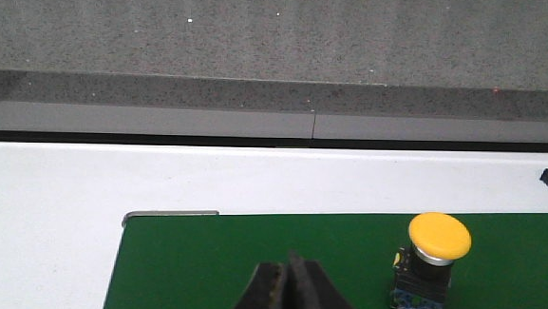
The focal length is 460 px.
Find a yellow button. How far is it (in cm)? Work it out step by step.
Location: (437, 232)
Opposite edges: (409, 235), (469, 235)
Span in the image = 469 - 409 = 60 px
True span ≈ 3.8 cm
Depth = focal length × true span / span in the image = 460 × 3.8 / 60 = 29.1 cm
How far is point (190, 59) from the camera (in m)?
0.55
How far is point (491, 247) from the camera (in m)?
0.39
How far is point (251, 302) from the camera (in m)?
0.10
